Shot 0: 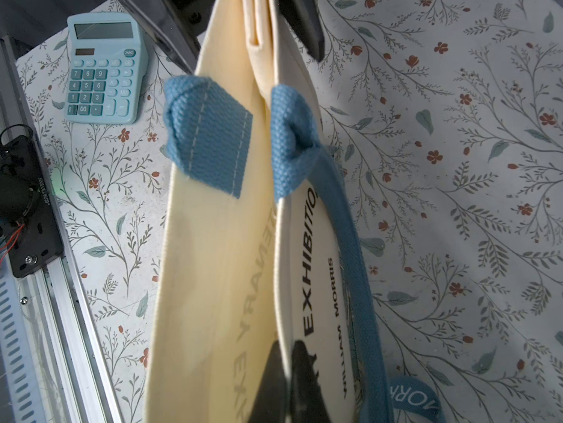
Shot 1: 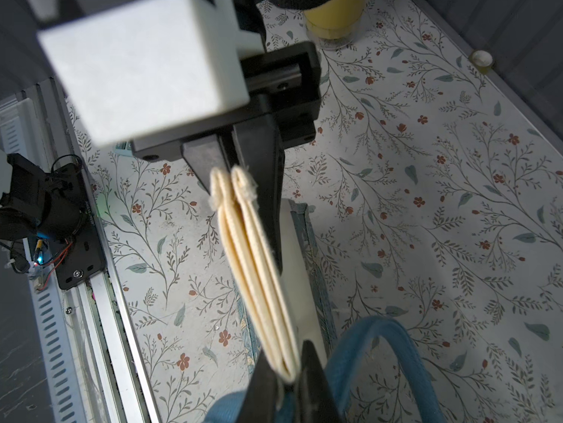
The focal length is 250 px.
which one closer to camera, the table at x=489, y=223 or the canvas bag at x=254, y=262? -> canvas bag
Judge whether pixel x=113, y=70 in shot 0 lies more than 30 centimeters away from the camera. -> yes
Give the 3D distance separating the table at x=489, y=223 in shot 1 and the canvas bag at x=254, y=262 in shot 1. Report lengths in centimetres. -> 43.6
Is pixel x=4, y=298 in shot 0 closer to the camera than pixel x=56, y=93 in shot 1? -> yes
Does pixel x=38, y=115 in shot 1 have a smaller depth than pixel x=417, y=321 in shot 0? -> no
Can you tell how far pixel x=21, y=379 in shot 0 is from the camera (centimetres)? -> 33.6
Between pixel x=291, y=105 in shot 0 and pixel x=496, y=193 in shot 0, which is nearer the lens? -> pixel x=291, y=105 in shot 0
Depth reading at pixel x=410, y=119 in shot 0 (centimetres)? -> 30.9
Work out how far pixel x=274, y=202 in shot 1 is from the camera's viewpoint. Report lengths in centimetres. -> 12.4
